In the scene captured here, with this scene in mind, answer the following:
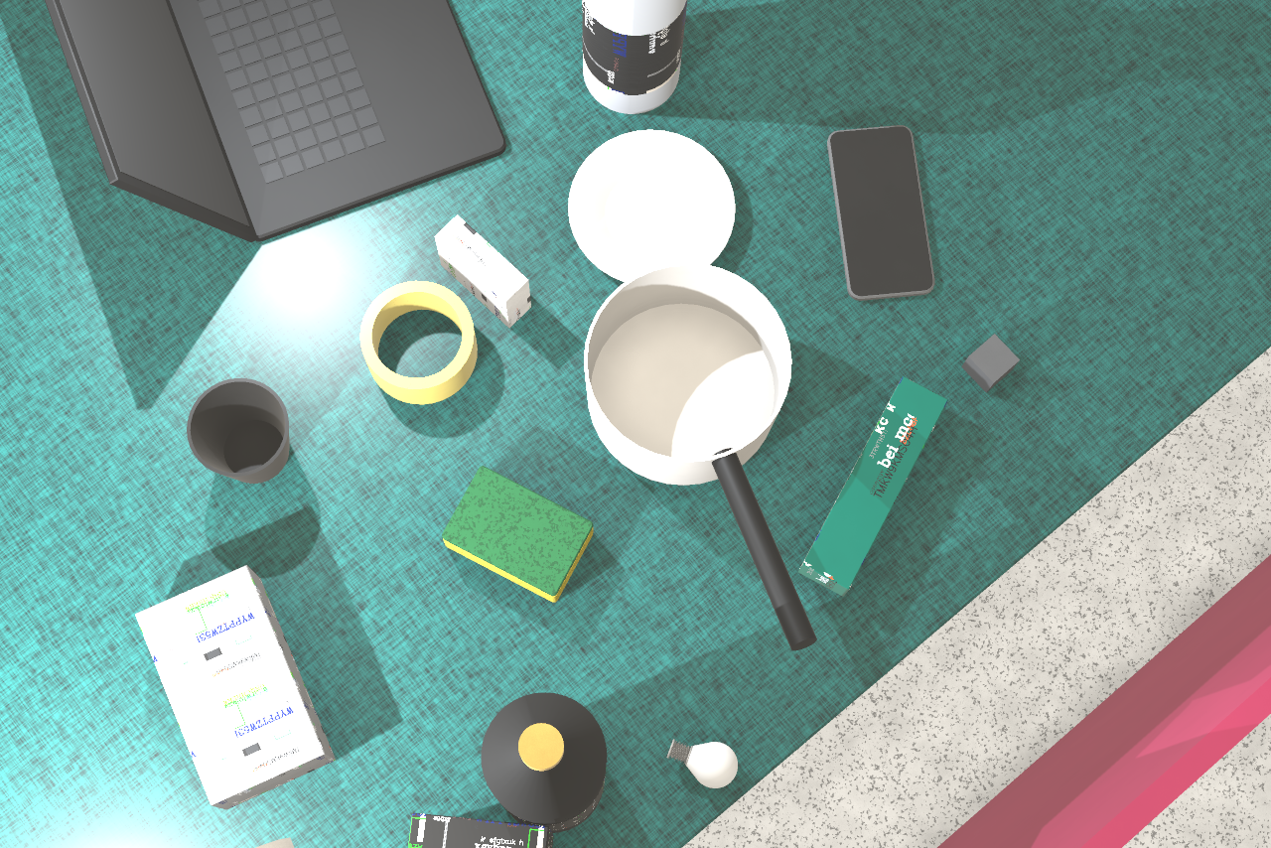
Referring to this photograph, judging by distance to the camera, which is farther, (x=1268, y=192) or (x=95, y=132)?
(x=1268, y=192)

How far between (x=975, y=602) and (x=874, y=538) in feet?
2.35

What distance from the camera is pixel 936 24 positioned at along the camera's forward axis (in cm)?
169.9

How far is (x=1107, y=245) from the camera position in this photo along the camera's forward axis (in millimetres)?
1648

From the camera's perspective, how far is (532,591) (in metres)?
1.55

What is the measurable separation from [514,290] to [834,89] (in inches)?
14.37

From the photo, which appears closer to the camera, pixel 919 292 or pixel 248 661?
pixel 248 661

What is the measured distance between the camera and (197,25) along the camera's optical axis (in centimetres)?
166.9

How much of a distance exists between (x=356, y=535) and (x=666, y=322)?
0.32 m

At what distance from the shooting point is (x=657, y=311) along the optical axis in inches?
63.73

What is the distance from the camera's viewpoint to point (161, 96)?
61.40 inches

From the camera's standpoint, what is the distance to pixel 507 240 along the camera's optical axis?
163.6cm

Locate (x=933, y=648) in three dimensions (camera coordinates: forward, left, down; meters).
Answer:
(2.198, -0.354, 0.266)

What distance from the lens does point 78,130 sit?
1.65 metres

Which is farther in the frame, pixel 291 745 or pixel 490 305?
pixel 490 305

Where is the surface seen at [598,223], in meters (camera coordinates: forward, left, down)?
(1.634, 0.033, -0.176)

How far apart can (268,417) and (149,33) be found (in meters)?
0.35
